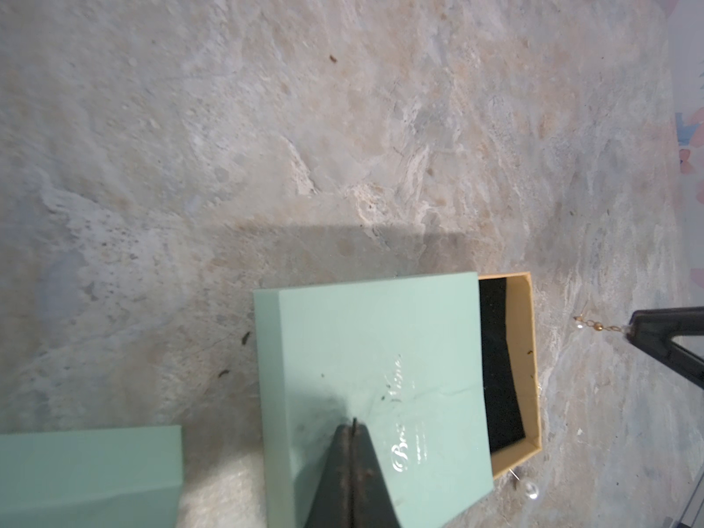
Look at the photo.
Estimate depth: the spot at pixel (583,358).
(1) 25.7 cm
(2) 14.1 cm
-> 1
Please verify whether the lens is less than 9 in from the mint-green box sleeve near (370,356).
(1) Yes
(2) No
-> 1
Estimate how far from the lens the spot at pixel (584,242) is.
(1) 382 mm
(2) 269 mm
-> 2
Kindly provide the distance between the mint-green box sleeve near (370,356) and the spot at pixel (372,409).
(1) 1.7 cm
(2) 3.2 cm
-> 1
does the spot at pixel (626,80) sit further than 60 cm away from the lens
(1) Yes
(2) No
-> 2
